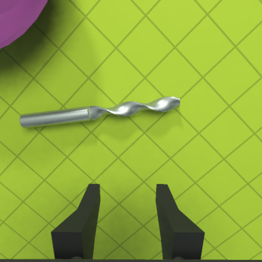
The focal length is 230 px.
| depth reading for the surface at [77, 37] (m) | 0.16 |
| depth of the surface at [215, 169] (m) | 0.18 |
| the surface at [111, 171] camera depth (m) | 0.19 |
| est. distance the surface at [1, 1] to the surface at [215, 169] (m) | 0.20 |
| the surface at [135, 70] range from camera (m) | 0.17 |
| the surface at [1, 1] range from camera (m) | 0.15 |
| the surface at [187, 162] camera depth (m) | 0.18 |
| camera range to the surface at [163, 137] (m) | 0.18 |
